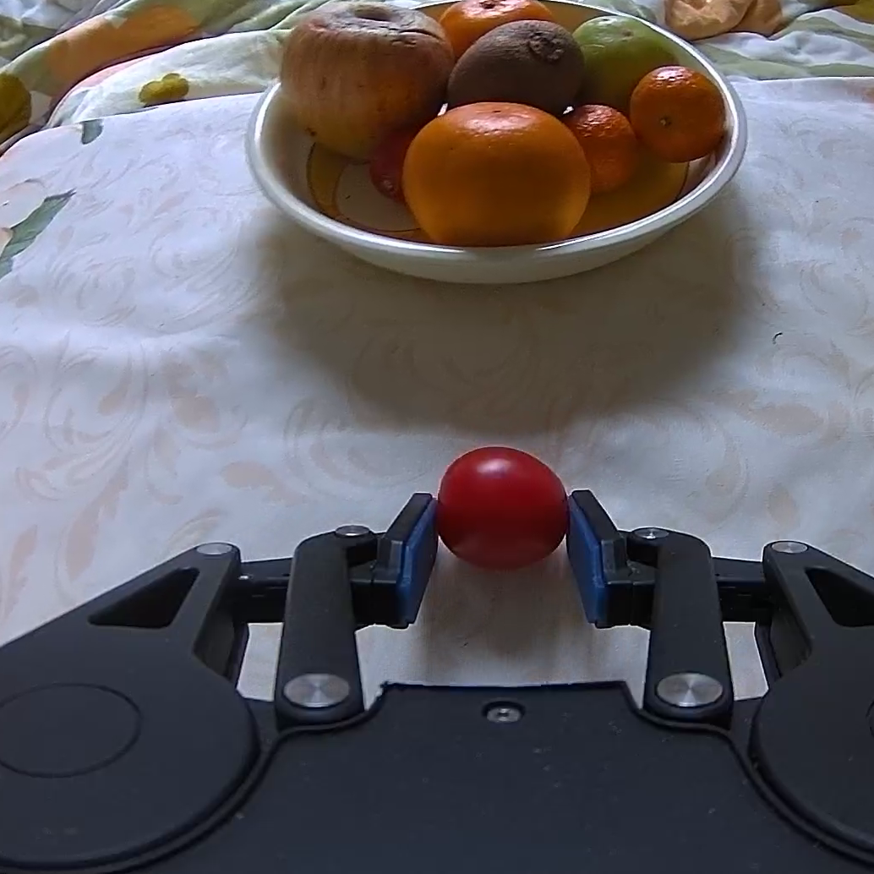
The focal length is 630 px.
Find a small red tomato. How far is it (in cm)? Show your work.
Pixel: (501, 501)
Edges: (438, 508), (566, 508)
Size in the image = 566 - 438 = 128 px
True size ≈ 2.9 cm
Depth = focal length · true size / size in the image = 630 · 2.9 / 128 = 14.3 cm
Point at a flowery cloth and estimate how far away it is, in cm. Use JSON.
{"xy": [111, 364], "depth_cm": 19.8}
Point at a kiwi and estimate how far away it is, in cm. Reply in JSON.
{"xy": [529, 62], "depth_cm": 19.9}
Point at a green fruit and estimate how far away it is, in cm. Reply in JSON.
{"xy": [619, 47], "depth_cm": 22.2}
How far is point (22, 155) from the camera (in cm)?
29.0
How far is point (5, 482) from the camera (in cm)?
17.1
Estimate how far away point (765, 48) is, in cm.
68.1
